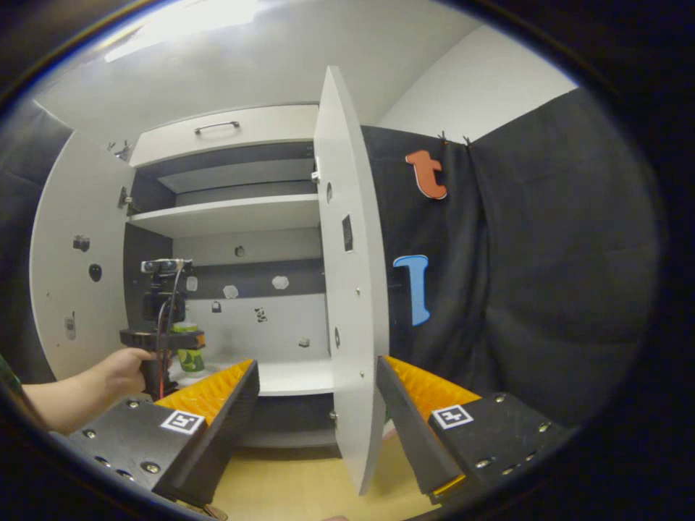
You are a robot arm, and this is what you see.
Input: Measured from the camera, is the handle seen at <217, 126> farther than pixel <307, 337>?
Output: Nope.
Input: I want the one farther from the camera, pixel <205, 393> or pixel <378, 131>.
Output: The more distant is pixel <378, 131>.
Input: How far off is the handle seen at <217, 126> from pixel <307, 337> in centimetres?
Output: Roughly 77.6 cm.
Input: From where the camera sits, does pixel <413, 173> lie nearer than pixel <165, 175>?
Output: Nope.
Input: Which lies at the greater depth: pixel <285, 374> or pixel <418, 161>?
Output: Pixel <418, 161>.
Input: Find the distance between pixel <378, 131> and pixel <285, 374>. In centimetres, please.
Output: They're about 119.3 cm apart.
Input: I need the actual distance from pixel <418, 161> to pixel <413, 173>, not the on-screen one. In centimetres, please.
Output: It comes to 10.0 cm.
